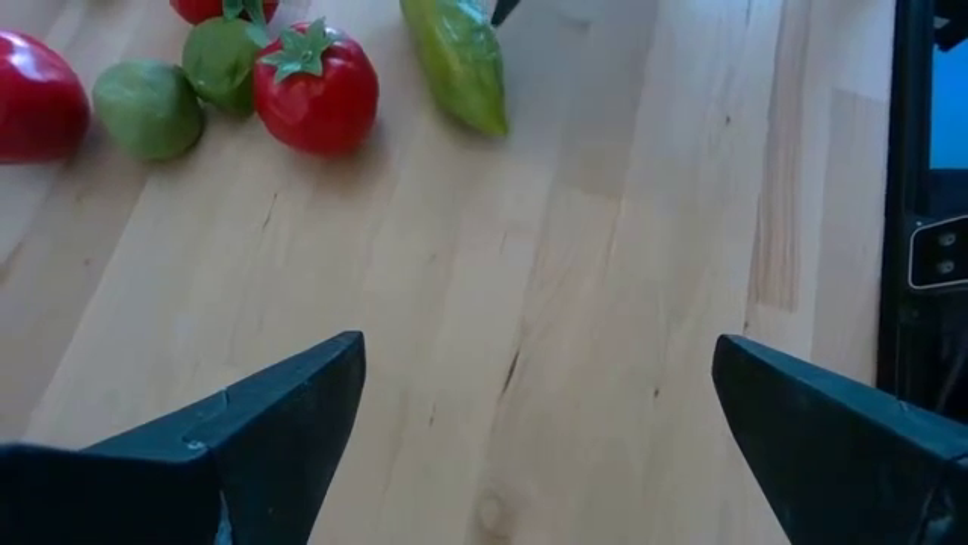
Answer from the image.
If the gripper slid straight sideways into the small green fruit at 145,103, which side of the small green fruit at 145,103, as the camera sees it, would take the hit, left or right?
Right.
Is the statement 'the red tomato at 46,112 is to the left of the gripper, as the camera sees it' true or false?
True.
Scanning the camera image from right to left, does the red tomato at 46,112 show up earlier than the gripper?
No.
